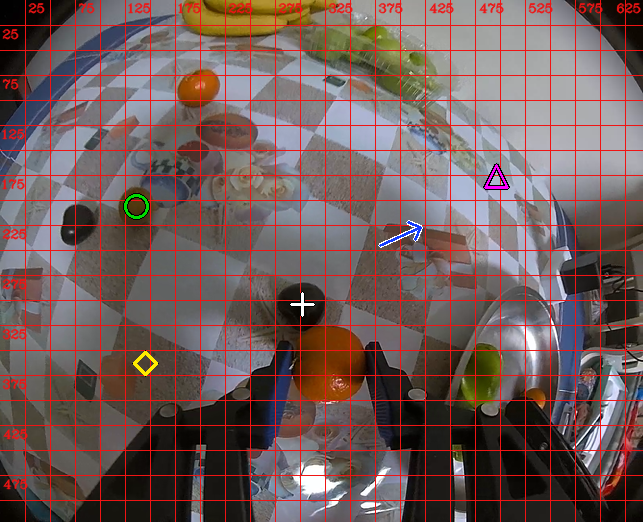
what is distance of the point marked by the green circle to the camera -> approx. 11.2 cm
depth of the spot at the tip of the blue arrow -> approx. 18.8 cm
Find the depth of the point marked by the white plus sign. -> approx. 13.1 cm
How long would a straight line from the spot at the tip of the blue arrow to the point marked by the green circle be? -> approx. 20.7 cm
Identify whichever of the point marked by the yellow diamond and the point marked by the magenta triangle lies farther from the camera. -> the point marked by the magenta triangle
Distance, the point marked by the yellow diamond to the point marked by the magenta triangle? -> approx. 40.9 cm
